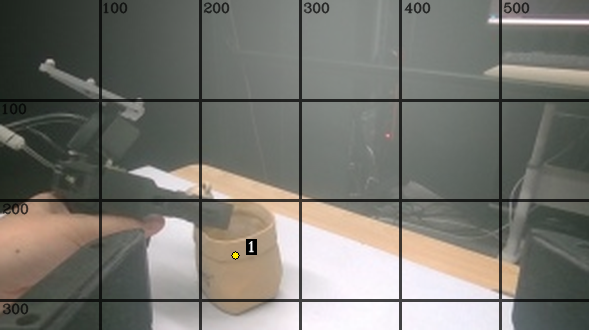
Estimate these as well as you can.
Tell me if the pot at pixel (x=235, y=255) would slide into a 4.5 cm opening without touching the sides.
nope
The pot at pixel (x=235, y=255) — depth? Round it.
Looks like 36 cm.
